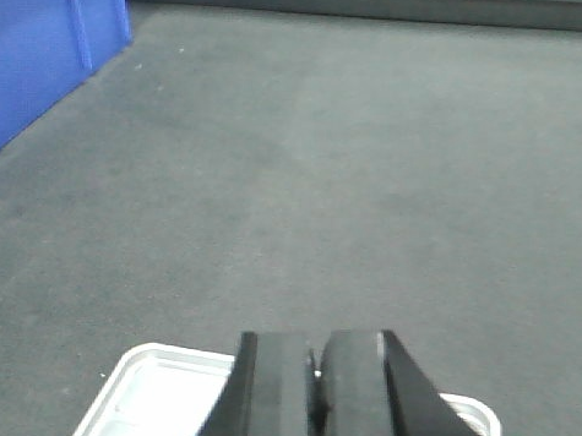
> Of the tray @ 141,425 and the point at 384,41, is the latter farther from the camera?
yes
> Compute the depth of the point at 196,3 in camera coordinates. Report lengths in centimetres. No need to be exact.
96 centimetres.
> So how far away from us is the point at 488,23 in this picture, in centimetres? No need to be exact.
The point at 488,23 sits about 86 centimetres away.
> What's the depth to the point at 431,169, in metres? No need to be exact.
Looks like 0.58 metres.
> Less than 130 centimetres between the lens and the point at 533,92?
yes
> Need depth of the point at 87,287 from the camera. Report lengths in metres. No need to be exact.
That's 0.46 metres.
